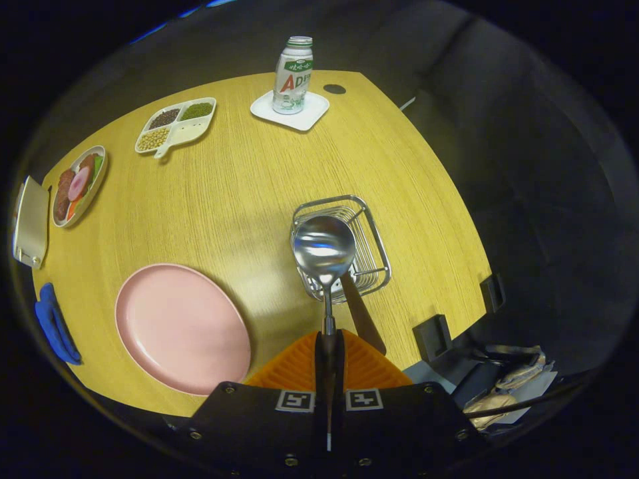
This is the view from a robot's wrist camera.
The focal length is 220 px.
Operator: Estimate how far the point at (489,215) lies from the point at (373,137) in the physical scene. (Unit: centimeters) Roughly is fine.
Robot: The distance from the point at (373,137) to the point at (489,215) is 45 centimetres.
Operator: How far does the point at (373,137) lie from the point of view of this shot in centimeters? Roughly is fine.
Robot: In camera coordinates, the point at (373,137) has a depth of 37 centimetres.
Operator: How far back from the lens is the point at (432,349) in centimeters? Roughly is fine.
Robot: From where the picture was taken, the point at (432,349) is about 25 centimetres away.
Operator: closer to camera: the point at (257,360) or the point at (277,363)?
Robot: Of the point at (257,360) and the point at (277,363), nearest the camera position is the point at (277,363).
Operator: What's the distance to the point at (489,215) from the camera position in centimeters? Roughly is fine.
Robot: Seen from the camera, the point at (489,215) lies at a depth of 51 centimetres.
Operator: Is it more than 40 centimetres from the camera to the point at (418,315)? Answer yes or no.
Robot: no
